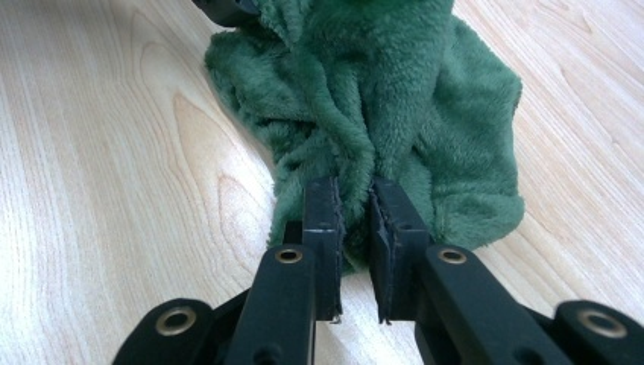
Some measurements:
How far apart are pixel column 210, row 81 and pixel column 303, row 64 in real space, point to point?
about 8.9 cm

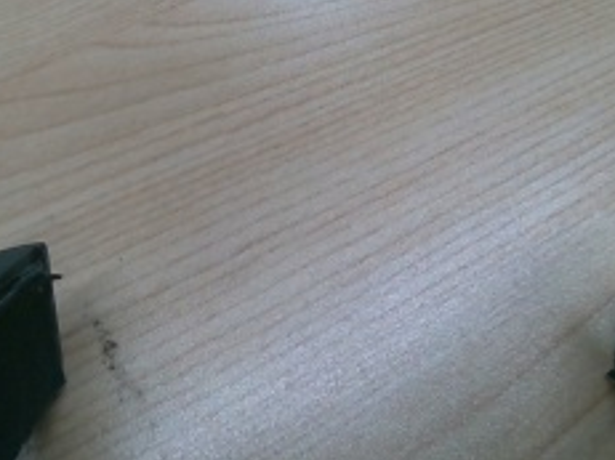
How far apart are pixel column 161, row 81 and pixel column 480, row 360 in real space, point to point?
about 8.5 cm

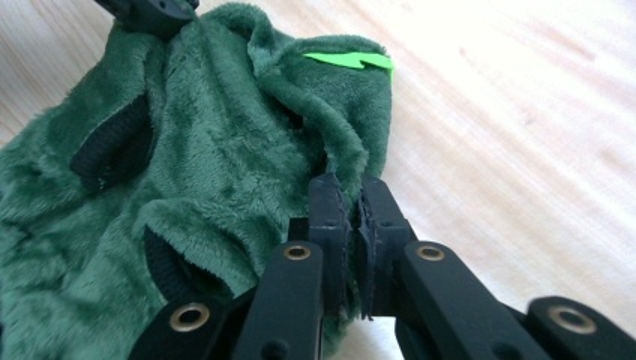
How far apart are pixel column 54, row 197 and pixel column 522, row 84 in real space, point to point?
about 22.5 cm

